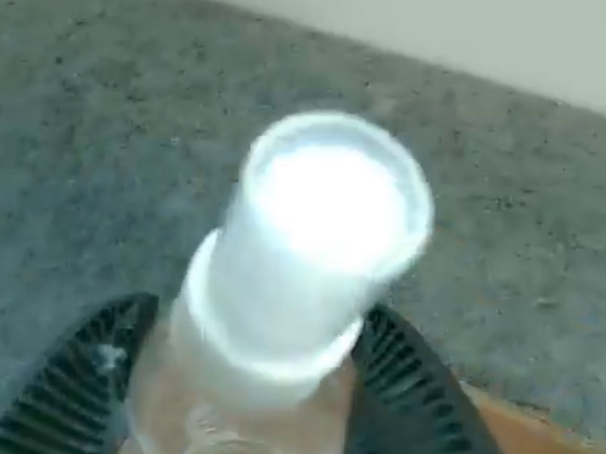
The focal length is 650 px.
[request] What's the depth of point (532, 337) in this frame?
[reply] 24.9 cm
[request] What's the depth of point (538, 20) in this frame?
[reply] 27.9 cm
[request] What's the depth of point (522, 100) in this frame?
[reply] 30.3 cm
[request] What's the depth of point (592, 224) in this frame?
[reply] 27.3 cm
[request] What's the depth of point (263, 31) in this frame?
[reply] 31.0 cm
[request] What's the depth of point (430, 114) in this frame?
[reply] 29.4 cm
